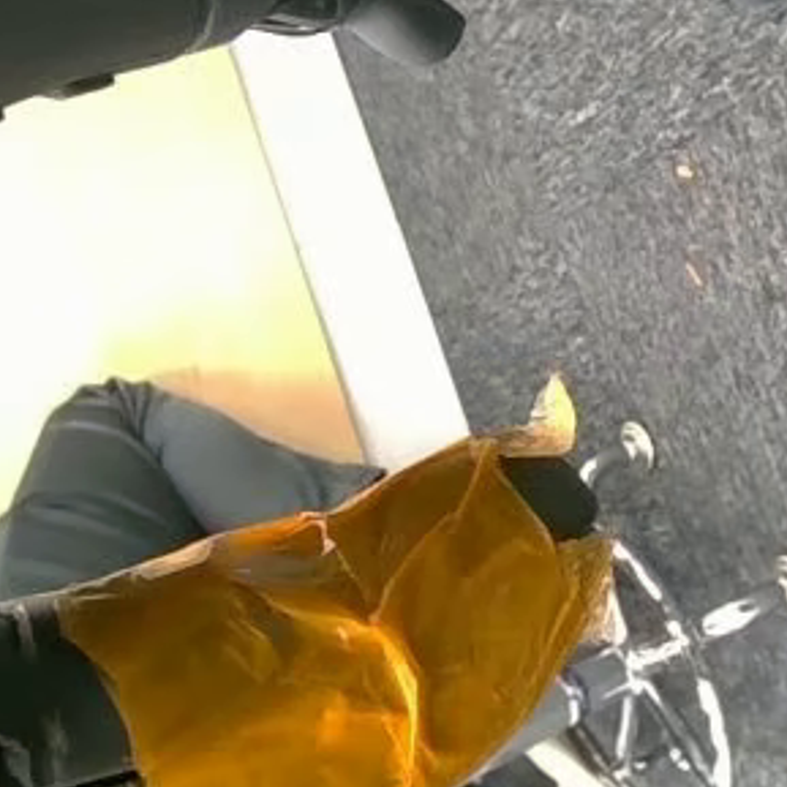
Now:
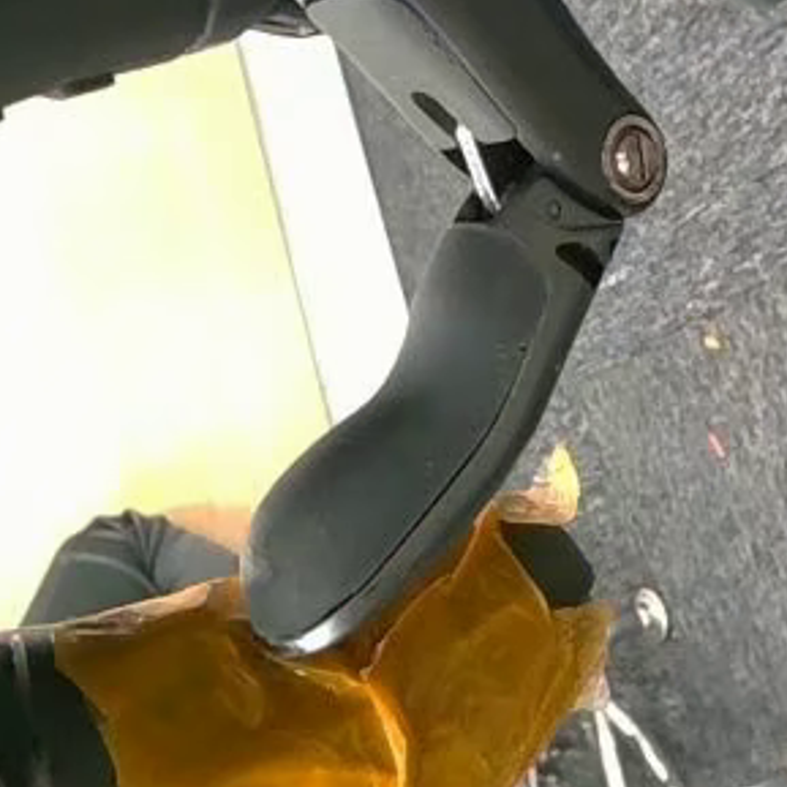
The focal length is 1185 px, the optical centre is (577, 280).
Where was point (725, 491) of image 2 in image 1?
[704, 319]
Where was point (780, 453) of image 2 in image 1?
[757, 276]
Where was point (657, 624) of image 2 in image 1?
[644, 456]
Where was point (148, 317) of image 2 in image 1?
[115, 186]
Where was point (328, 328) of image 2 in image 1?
[299, 188]
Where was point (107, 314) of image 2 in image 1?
[74, 186]
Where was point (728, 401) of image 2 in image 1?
[703, 229]
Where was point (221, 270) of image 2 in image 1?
[186, 136]
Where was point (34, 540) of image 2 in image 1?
[22, 414]
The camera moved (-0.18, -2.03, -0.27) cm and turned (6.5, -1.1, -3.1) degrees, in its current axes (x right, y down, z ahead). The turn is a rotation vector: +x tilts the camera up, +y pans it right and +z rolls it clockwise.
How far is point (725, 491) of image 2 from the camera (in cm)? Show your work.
In image 1: (704, 319)
Lens distortion: small
With the camera's turn undone = (704, 319) rotated by (-6.5, 1.1, 3.1) degrees = (723, 462)
Shift in y = 462 - 491 = -29 px
Pixels from centre = 462 - 280 = 182 px
Depth = (focal length * move down - pixels from centre * move ahead) / shift = (1185 * (-2.03) - 182 * (-0.27)) / (-29) = (-2405.55 - (-49.14)) / (-29) = -2356.41 / (-29) = 81.3 cm
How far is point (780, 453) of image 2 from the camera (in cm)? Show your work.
In image 1: (757, 276)
Lens distortion: small
With the camera's turn undone = (757, 276) rotated by (-6.5, 1.1, 3.1) degrees = (778, 422)
Shift in y = 422 - 453 = -31 px
Pixels from centre = 422 - 280 = 142 px
Depth = (focal length * move down - pixels from centre * move ahead) / shift = (1185 * (-2.03) - 142 * (-0.27)) / (-31) = (-2405.55 - (-38.34)) / (-31) = -2367.21 / (-31) = 76.4 cm
